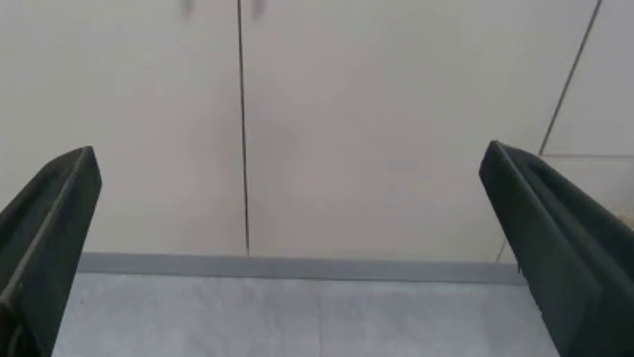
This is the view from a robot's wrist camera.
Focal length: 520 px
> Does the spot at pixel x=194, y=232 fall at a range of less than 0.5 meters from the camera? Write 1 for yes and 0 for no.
0
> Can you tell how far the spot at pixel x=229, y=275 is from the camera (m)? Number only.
0.953
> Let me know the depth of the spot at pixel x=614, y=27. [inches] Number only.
25.1
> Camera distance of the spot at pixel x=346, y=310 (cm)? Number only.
92.0
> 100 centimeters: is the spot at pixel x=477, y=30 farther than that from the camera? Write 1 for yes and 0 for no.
0
